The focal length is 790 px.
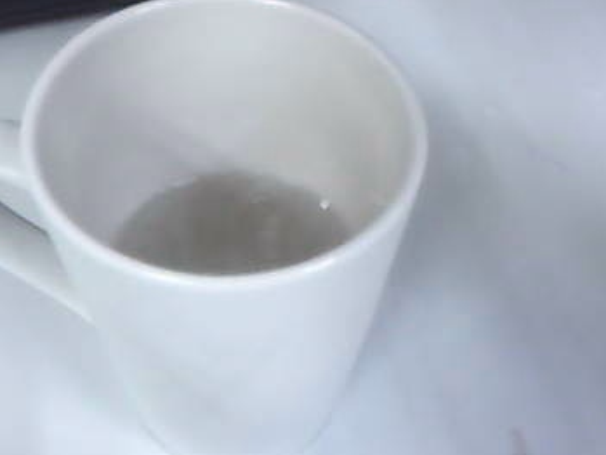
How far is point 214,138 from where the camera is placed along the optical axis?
21.9 cm

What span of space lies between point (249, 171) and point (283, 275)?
0.296 ft

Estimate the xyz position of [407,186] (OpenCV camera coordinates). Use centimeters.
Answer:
(2.0, -0.8, 15.4)

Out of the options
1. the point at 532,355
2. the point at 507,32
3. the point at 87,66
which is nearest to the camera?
the point at 87,66

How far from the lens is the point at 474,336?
10.84 inches

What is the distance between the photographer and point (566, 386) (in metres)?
0.267

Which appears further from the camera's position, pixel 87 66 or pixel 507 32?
pixel 507 32

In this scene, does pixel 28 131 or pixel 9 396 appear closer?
pixel 28 131

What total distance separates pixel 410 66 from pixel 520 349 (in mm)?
140

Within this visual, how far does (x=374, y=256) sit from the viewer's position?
15.5 cm

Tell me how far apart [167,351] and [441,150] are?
0.186 m

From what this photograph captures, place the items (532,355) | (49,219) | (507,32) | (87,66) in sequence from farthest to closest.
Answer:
(507,32) > (532,355) > (87,66) > (49,219)

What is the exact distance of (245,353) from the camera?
0.546ft

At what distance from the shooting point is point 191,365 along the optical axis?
0.172 m

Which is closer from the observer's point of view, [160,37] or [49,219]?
[49,219]

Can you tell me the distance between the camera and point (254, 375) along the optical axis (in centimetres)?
17.8

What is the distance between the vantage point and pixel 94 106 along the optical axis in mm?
185

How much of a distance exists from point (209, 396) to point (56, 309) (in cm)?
10.6

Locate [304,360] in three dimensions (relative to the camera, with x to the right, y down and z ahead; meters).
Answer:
(0.000, 0.030, 0.178)

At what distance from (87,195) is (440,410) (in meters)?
0.136

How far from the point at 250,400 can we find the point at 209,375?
19 millimetres

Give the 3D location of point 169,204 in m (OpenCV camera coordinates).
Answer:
(-0.040, -0.007, 0.233)

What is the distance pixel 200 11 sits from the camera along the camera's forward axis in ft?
0.612
